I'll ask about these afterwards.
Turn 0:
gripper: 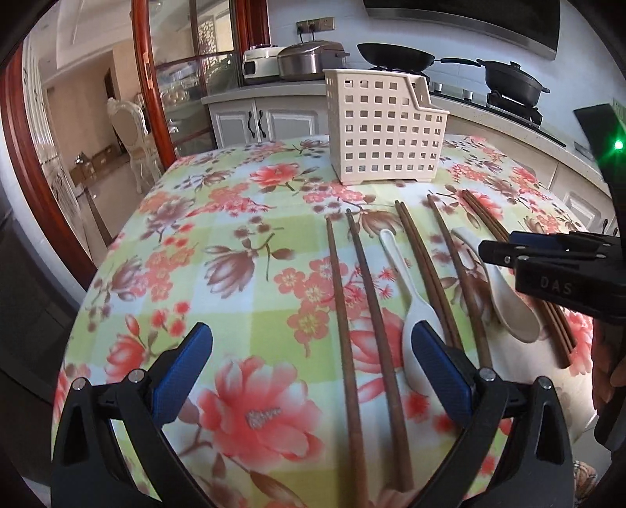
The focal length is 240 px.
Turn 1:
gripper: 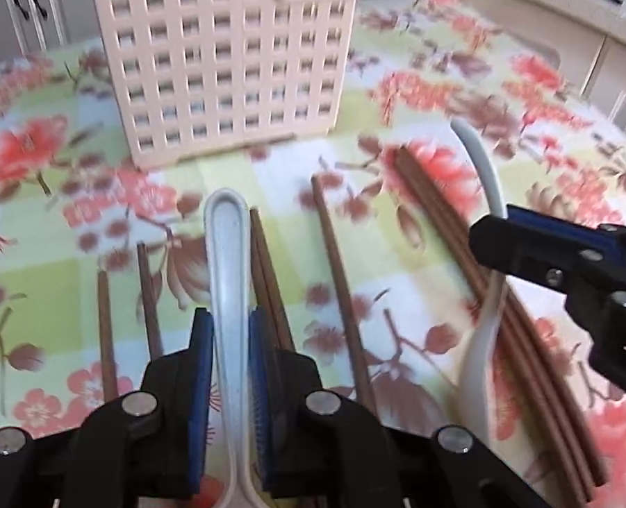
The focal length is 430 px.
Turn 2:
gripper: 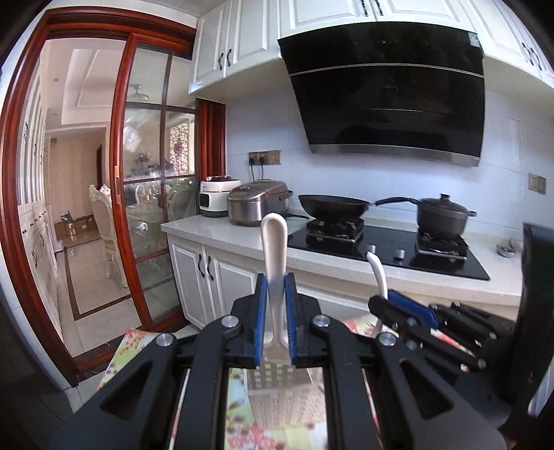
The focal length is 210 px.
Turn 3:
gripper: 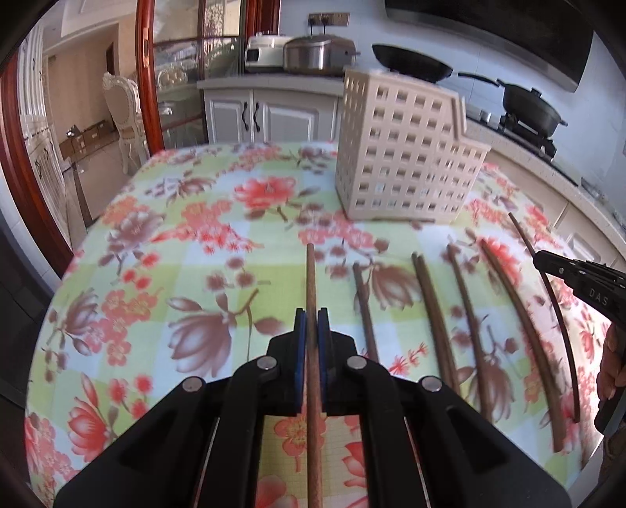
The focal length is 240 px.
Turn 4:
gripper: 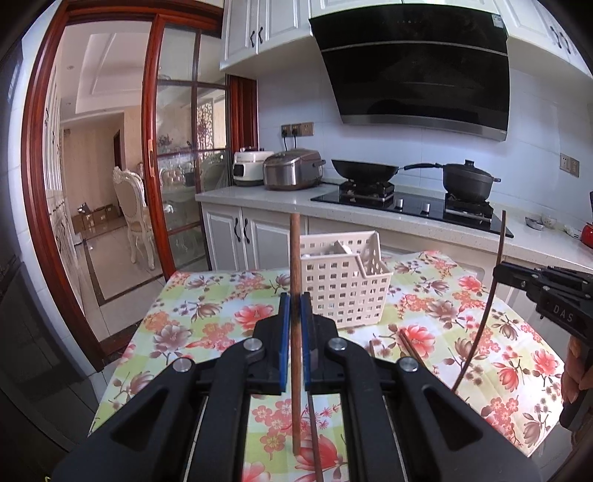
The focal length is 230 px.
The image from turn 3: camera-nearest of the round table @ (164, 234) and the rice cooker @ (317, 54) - the round table
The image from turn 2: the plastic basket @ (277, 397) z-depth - 186 millimeters
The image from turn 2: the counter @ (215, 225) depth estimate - 1120 millimeters
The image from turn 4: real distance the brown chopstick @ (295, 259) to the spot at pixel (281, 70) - 1636 millimeters
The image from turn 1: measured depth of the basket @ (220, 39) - 203 millimeters
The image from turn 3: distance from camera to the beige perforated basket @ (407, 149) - 186 millimeters
